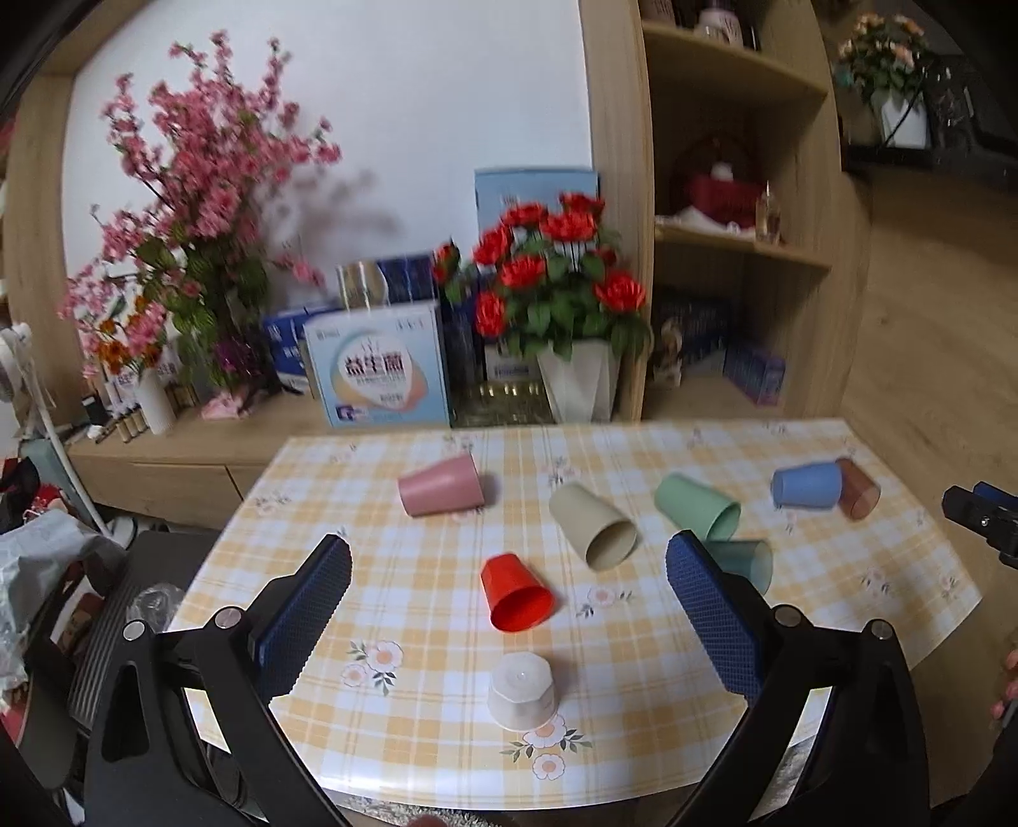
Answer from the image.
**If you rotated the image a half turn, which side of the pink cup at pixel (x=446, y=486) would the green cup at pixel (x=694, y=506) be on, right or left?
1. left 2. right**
1

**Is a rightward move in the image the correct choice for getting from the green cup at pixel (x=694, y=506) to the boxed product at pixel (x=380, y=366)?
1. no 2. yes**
1

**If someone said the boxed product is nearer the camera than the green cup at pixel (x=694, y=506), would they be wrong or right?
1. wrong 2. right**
1

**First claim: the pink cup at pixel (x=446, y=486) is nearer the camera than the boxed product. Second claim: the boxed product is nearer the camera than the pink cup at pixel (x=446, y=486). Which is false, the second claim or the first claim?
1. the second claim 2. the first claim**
1

